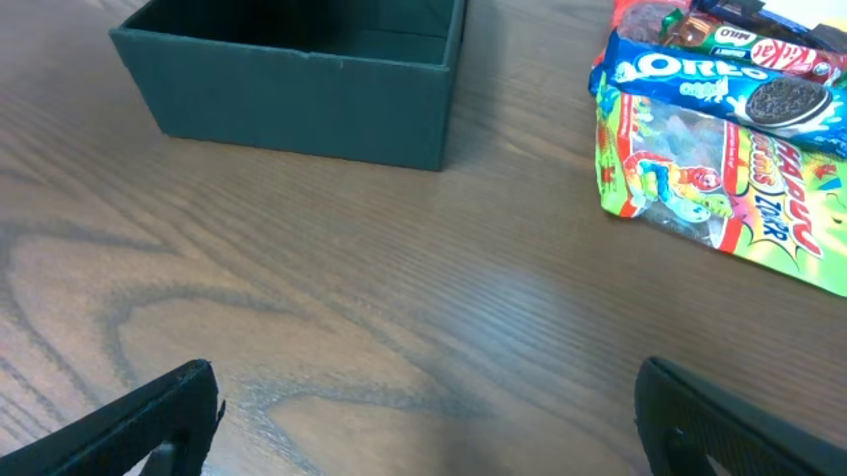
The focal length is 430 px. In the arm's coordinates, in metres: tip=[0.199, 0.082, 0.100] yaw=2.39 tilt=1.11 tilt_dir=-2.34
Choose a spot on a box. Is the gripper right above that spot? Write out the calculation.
Box: pixel (305, 91)
Where the gripper would land: below the picture
Error right in the picture: about -0.068 m
Error up in the picture: about 0.196 m
Picture right, in the arm's axes = (cos(yaw), sin(yaw)) = (cos(2.39), sin(2.39)) = (-0.731, 0.683)
Picture up, in the arm's axes = (-sin(yaw), cos(yaw)) = (-0.683, -0.731)
Move = error right * picture right + error up * picture up = -0.068 * (-0.731, 0.683) + 0.196 * (-0.683, -0.731) = (-0.084, -0.190) m
Goal = tip + move = (0.199, 0.082) + (-0.084, -0.190) = (0.115, -0.108) m
Distance to move = sqrt((-0.084)^2 + (-0.190)^2) = 0.208 m
Lined up (within 0.02 m)? 0.208 >= 0.02, so no
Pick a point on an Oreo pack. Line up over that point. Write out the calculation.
Oreo pack: pixel (741, 86)
Where the gripper would land: below the picture
Error right in the picture: about 0.233 m
Error up in the picture: about 0.246 m
Picture right, in the arm's axes = (cos(yaw), sin(yaw)) = (cos(2.39), sin(2.39)) = (-0.731, 0.683)
Picture up, in the arm's axes = (-sin(yaw), cos(yaw)) = (-0.683, -0.731)
Move = error right * picture right + error up * picture up = 0.233 * (-0.731, 0.683) + 0.246 * (-0.683, -0.731) = (-0.338, -0.021) m
Goal = tip + move = (0.199, 0.082) + (-0.338, -0.021) = (-0.139, 0.061) m
Distance to move = sqrt((-0.338)^2 + (-0.021)^2) = 0.339 m
Lined up already (within 0.02 m)? 0.339 >= 0.02, so no
